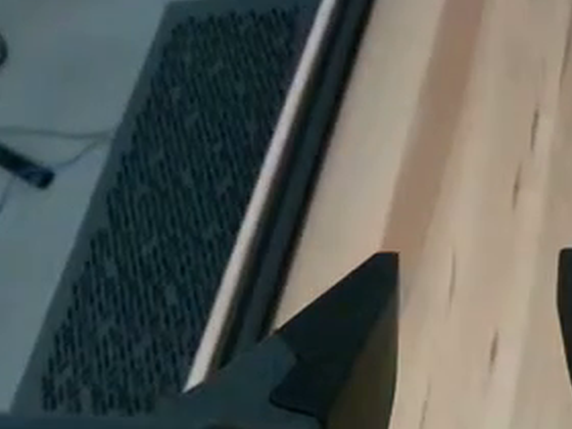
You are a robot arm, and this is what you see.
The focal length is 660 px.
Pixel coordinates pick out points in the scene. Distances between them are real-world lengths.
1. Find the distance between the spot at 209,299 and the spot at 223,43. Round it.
roughly 33 centimetres
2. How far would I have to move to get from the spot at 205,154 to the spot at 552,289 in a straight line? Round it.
Roughly 51 centimetres in a straight line.
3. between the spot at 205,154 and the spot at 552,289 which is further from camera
the spot at 205,154
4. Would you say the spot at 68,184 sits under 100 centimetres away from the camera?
Nope.
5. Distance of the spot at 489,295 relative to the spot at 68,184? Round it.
Around 156 centimetres, point to point.
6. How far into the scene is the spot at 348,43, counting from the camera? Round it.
Depth: 45 centimetres.
